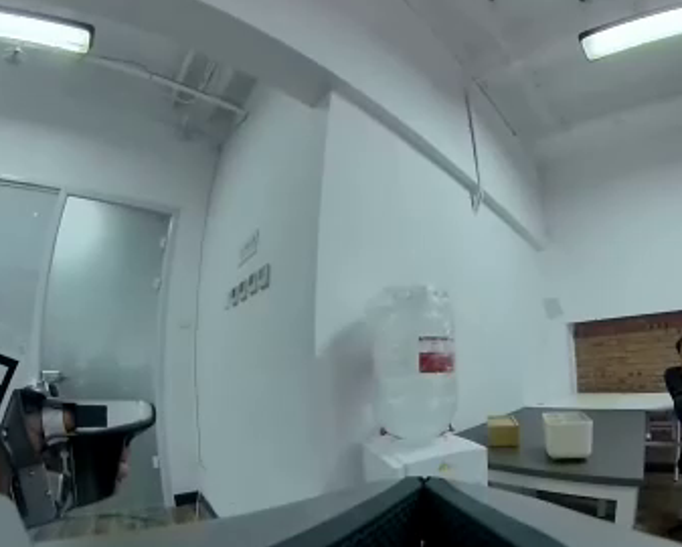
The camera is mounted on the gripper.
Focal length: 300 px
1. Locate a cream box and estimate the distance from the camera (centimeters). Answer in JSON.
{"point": [567, 436], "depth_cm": 64}
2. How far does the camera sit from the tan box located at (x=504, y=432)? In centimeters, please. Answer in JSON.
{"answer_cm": 90}
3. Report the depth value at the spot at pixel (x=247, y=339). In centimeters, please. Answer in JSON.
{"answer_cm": 136}
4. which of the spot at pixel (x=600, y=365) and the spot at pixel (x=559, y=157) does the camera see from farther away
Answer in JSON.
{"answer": "spot at pixel (x=559, y=157)"}
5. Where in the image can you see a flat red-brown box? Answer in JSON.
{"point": null}
